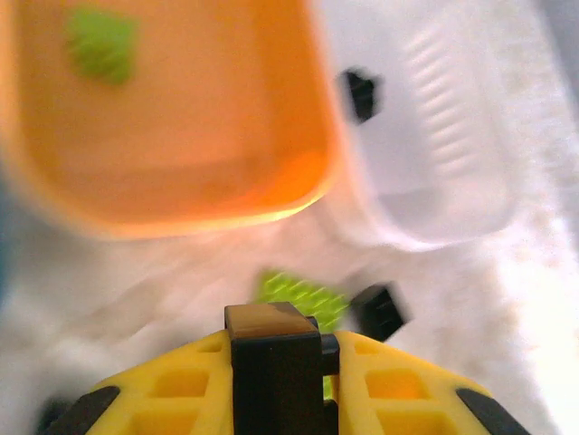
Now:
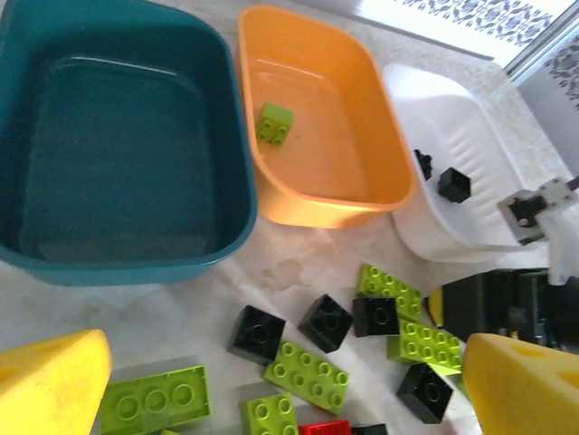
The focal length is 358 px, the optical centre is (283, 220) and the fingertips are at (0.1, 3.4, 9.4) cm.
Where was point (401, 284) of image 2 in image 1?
[320, 291]
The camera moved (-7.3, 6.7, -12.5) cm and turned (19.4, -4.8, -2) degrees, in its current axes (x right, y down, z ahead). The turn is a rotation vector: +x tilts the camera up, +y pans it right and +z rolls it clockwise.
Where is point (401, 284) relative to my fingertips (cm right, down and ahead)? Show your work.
In image 1: (320, 291)
Lens distortion: small
With the camera's turn undone = (320, 291) rotated by (-19.4, 4.8, 2) degrees = (353, 436)
Parallax in y = 436 − 284 = 152 px
Pixels from centre = 436 − 220 = 216 px
Depth = (focal length × move down − pixels from centre × move ahead) / parallax = (358 × 6.7 − 216 × (-12.5)) / 152 = (2398.6 − (-2700)) / 152 = 5098.6 / 152 = 33.5 cm
Right of the camera = (x − centre x) × depth / focal length = (401 − 283) × 33.5 / 358 = 11.0 cm
Down from the camera = (y − centre y) × depth / focal length = (284 − 220) × 33.5 / 358 = 6.0 cm
From the fingertips = (right, down, depth) − fingertips = (11.0, 6.0, 33.5) − (0.1, 3.4, 9.4) = (10.9, 2.6, 24.1) cm
Is that point where the fingertips would close? no
